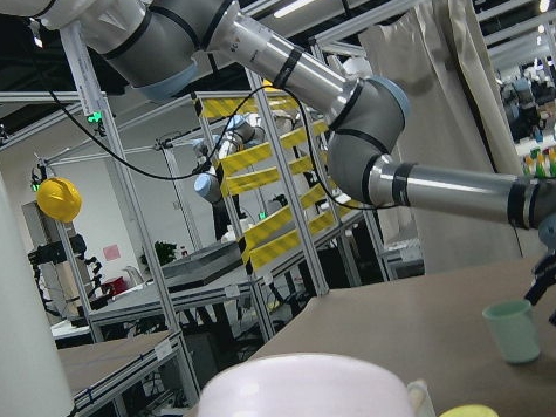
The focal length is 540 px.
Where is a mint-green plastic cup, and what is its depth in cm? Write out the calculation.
Pixel: (508, 318)
Edges: (505, 301), (517, 363)
Apparent size = sqrt((517 - 505)^2 + (363 - 301)^2) = 63 px
True size ≈ 10.2 cm
Distance from the camera = focal length * true size / apparent size = 540 * 10.2 / 63 = 87.4 cm
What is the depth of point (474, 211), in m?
0.896
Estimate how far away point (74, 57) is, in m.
0.851
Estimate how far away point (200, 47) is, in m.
1.012
